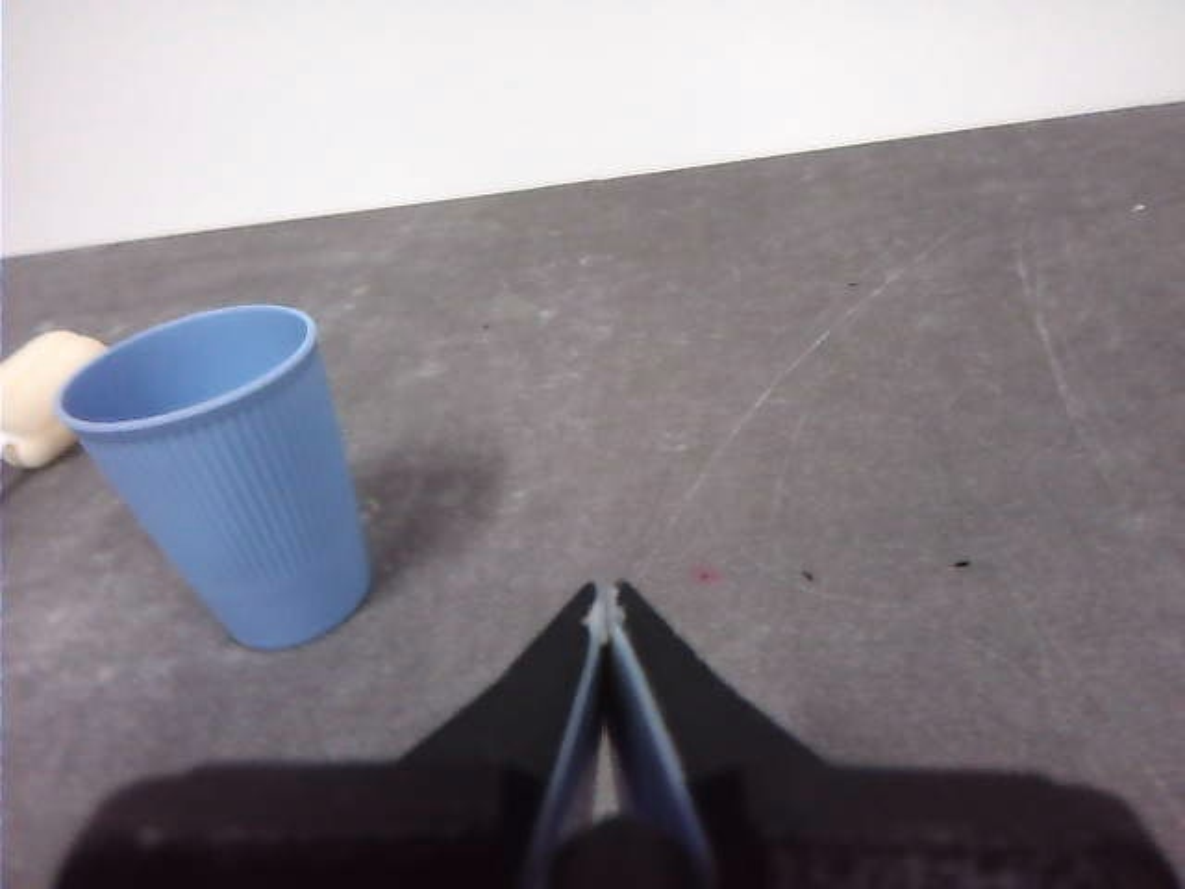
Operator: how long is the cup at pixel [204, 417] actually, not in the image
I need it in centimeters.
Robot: 12.4 cm
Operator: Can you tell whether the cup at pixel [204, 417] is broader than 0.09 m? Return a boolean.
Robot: False
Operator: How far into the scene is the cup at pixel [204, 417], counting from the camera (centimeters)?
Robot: 24.6 cm
